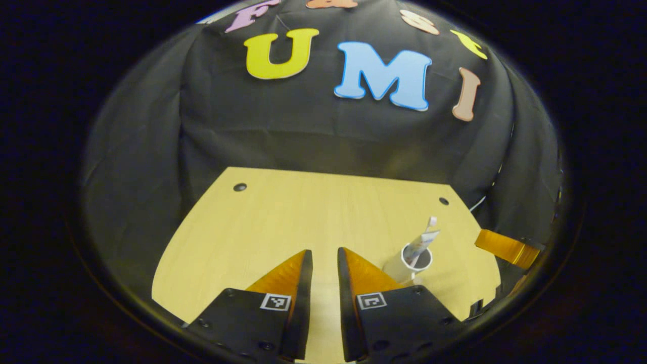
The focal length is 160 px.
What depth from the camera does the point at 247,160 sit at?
569 millimetres

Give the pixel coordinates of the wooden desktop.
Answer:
(283, 222)

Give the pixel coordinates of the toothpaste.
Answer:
(422, 242)

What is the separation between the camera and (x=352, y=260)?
11.2 cm

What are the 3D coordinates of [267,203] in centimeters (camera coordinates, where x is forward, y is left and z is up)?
(43.4, 16.1, -6.6)

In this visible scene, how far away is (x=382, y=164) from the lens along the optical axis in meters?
0.56

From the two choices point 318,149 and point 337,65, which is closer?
point 337,65

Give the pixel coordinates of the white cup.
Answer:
(404, 265)

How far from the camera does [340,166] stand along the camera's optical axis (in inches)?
22.39

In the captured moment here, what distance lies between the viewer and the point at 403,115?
0.43 metres

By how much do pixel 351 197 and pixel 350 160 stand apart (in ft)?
0.52

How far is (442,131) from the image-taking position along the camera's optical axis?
0.45 metres

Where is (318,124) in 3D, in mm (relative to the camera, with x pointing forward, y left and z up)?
(479, 17, 214)

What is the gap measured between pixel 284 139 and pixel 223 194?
29.3cm

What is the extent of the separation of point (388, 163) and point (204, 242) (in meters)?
0.64

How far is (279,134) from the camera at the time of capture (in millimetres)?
504

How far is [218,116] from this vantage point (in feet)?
1.48

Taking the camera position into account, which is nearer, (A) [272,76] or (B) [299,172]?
(A) [272,76]

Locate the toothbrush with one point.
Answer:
(431, 222)

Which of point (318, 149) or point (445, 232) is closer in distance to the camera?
point (445, 232)

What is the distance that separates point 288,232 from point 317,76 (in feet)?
1.64
